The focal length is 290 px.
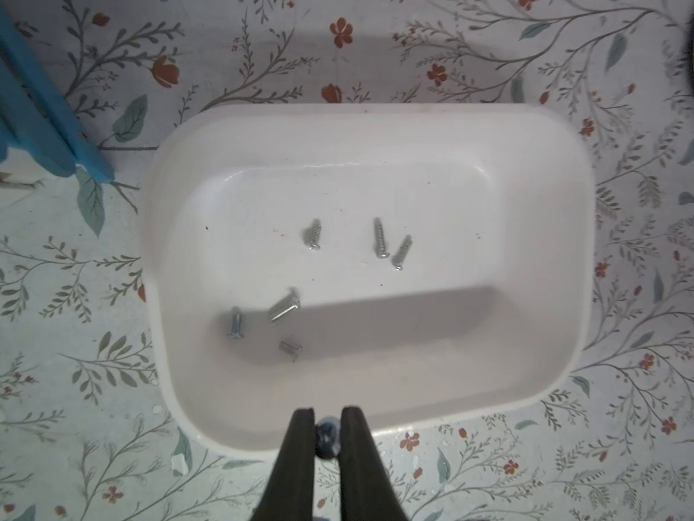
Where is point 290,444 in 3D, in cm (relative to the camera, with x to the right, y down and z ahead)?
(-1.3, 4.1, 6.8)

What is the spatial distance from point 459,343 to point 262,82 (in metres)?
0.224

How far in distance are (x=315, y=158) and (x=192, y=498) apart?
0.239 meters

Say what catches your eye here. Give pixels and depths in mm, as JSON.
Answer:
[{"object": "held screw", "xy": [327, 440], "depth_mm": 75}, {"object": "storage box", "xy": [567, 225], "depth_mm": 192}]

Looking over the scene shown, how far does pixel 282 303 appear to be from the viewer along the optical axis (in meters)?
0.198

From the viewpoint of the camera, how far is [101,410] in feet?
0.606

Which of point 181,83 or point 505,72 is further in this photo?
point 505,72

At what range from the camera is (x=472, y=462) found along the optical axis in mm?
252

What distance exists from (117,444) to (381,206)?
23.4cm

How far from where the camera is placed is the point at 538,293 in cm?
21.6

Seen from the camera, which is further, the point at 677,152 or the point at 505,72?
the point at 677,152

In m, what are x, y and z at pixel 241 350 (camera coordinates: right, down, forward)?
(-0.071, 0.056, 0.193)

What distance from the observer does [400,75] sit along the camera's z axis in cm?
20.3

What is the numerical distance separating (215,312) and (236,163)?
9.1 centimetres

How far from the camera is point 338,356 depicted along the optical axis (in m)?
0.211

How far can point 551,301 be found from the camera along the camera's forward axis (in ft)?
0.671

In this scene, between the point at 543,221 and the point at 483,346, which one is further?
the point at 483,346

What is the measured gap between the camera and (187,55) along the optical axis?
173mm
